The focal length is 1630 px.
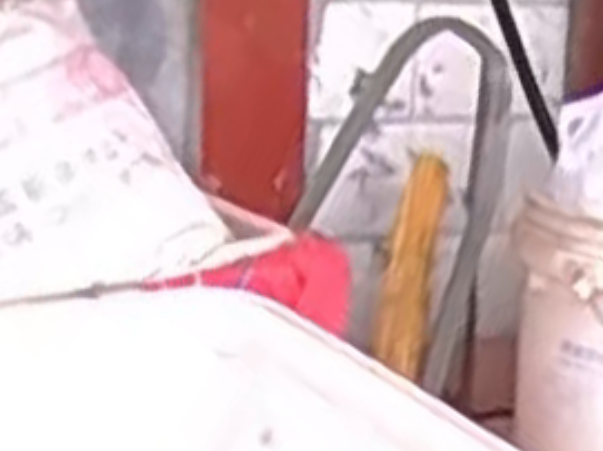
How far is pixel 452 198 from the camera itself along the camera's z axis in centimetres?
173.3

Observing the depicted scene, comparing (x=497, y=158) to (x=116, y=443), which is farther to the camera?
(x=497, y=158)

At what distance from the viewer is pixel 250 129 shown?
1.702 metres

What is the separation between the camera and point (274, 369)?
48.74 inches

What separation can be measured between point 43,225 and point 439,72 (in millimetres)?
649

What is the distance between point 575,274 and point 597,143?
4.85 inches

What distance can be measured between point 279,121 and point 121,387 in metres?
0.544

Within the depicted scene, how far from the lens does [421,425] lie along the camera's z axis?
108.5 cm

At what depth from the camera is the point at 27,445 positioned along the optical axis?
122.0cm

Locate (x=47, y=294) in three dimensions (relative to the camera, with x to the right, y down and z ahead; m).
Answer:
(-0.197, 0.054, 1.286)

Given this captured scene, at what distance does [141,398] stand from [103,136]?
212mm

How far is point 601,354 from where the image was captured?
1324 mm

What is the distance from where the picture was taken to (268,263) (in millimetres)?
1348

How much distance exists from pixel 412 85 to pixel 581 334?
0.517 m

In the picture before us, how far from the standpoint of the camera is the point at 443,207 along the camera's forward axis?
171.4cm

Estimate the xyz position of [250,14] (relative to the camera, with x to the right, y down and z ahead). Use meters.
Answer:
(-0.053, -0.219, 1.699)

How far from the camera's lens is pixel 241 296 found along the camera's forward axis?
126.1cm

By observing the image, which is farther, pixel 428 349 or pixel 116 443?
pixel 428 349

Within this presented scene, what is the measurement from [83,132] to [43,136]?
0.039 meters

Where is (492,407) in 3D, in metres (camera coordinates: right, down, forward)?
(0.201, 0.192, 1.703)
